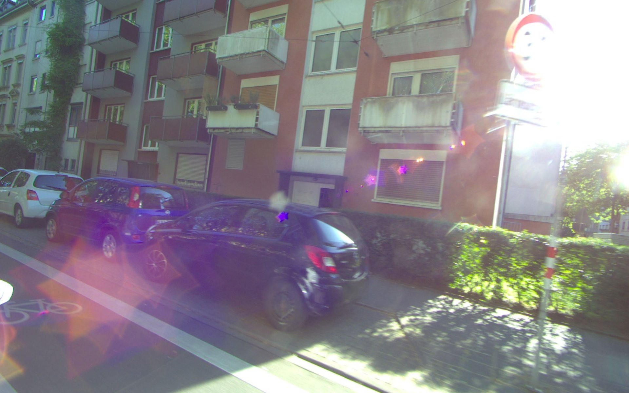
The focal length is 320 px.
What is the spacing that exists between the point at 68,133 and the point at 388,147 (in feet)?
74.2

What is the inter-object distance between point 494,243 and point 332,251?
382 cm

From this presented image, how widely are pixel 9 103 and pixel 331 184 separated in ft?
109

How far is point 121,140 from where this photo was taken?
18643mm

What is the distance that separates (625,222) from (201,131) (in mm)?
74322

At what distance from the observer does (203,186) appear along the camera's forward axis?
15.3 meters

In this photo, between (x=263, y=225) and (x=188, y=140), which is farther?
(x=188, y=140)

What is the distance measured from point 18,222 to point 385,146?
10273 mm

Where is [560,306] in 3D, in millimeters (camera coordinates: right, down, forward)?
(4364, 1739, 5764)

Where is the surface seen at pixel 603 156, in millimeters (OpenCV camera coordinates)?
(31831, -5170, 35754)

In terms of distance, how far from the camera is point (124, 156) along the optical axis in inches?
748

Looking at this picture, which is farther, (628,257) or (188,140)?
(188,140)

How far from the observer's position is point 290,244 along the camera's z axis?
12.4ft

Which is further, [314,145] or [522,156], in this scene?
[522,156]

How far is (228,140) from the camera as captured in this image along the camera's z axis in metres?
13.8

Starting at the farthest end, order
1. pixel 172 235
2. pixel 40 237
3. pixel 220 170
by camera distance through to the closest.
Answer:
pixel 220 170 > pixel 40 237 > pixel 172 235

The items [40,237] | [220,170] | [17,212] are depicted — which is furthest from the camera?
[220,170]

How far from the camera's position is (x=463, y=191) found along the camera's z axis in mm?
9034

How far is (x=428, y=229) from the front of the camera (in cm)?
662

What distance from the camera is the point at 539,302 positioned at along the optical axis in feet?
19.0

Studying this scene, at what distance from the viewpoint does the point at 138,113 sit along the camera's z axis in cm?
1853

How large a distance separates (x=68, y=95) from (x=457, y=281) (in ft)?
85.9

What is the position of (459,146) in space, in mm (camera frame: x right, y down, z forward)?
(4066, -1599, 9157)
